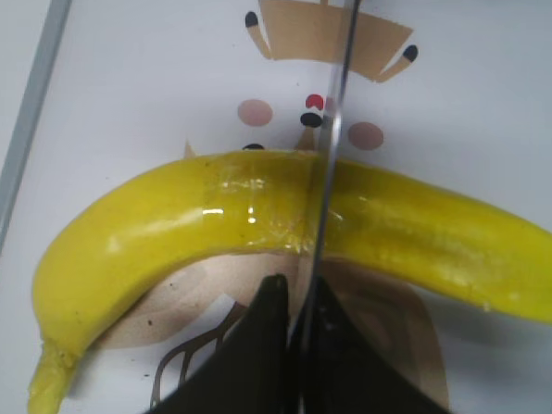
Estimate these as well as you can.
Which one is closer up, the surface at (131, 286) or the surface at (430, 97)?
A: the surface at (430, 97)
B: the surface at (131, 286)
B
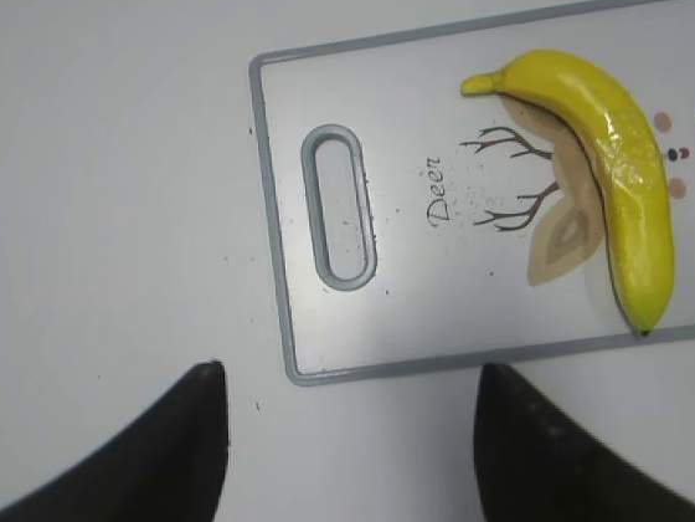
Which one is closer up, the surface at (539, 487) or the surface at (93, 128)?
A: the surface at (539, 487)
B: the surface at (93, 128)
A
